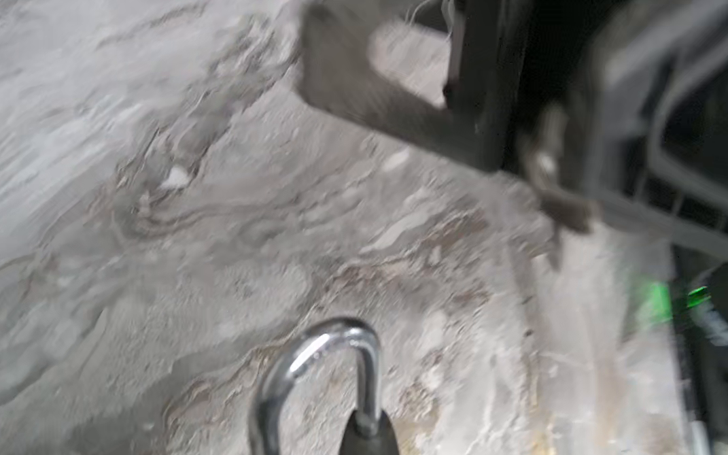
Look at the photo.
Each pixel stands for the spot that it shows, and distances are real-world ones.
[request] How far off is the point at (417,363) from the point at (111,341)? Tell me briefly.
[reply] They're about 19.0 cm apart.
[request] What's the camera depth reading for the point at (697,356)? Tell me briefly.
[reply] Estimated at 32.4 cm.
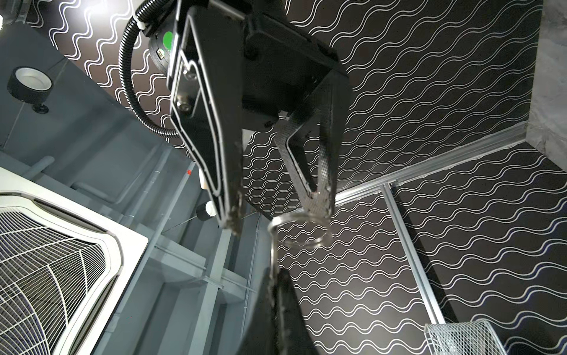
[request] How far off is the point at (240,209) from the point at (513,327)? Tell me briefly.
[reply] They're about 71.4 cm apart.
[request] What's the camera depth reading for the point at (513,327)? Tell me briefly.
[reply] Estimated at 43.7 cm.
